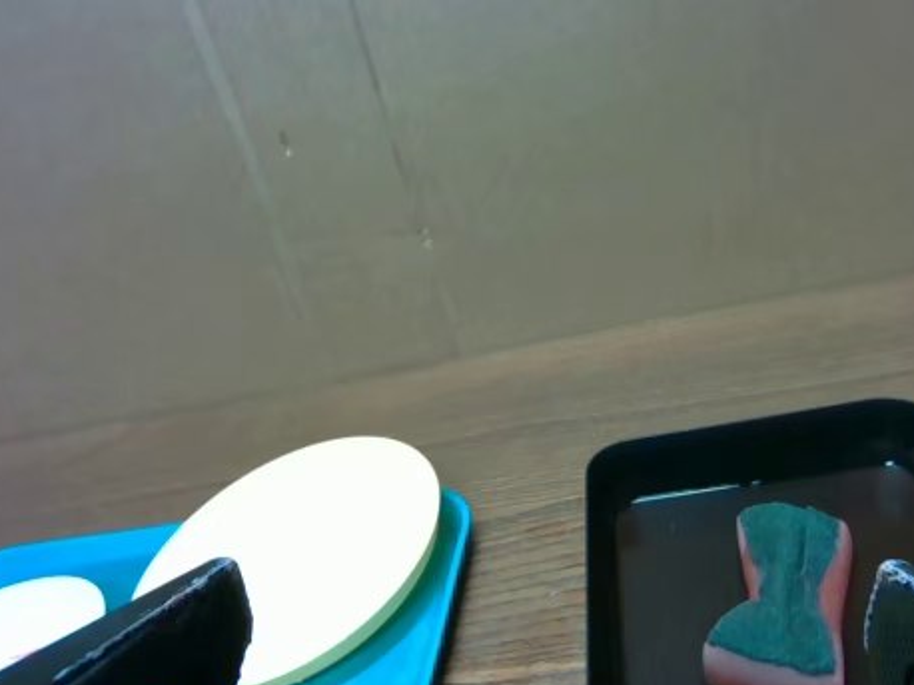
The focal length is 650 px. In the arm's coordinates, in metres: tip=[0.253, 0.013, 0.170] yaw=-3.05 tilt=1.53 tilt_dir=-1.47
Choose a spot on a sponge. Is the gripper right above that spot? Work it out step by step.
Sponge: at (771, 650)
Where the gripper would land: below the picture
Offset right in the picture ≈ 0.051 m
Offset up in the picture ≈ 0.102 m
Picture right, in the arm's axes = (cos(yaw), sin(yaw)) = (cos(-3.05), sin(-3.05)) = (-0.996, -0.091)
Picture up, in the arm's axes = (-sin(yaw), cos(yaw)) = (0.091, -0.996)
Move = offset right × picture right + offset up × picture up = 0.051 × (-0.996, -0.091) + 0.102 × (0.091, -0.996) = (-0.042, -0.106) m
Goal = tip + move = (0.253, 0.013) + (-0.042, -0.106) = (0.211, -0.093) m
Distance to move = √((-0.042)² + (-0.106)²) = 0.114 m
Lined up (within 0.02 m)? 0.114 ≥ 0.02, so no
